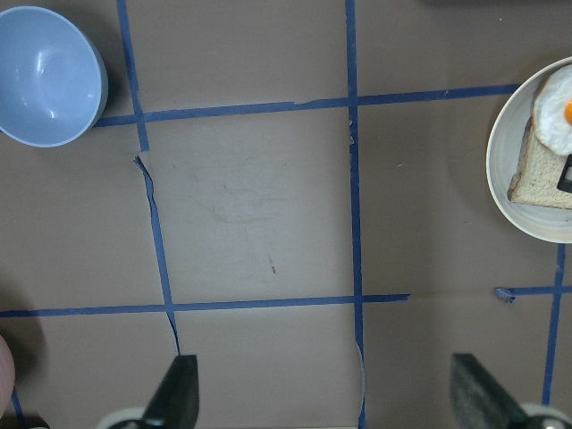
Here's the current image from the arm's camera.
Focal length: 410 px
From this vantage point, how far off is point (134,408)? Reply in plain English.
The range from the camera to point (134,408) is 22.4 in.
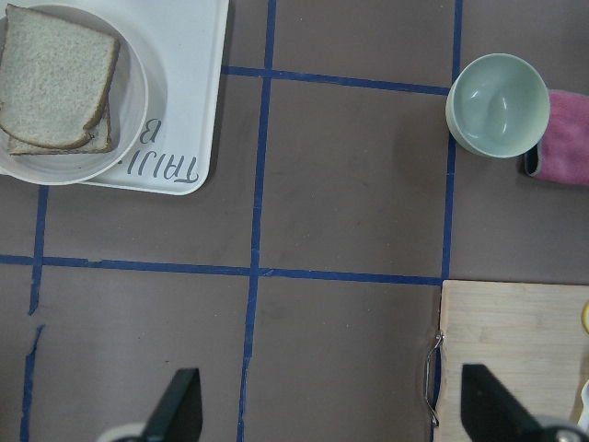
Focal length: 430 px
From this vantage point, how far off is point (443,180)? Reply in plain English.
The range from the camera to point (443,180) is 21.1 in.
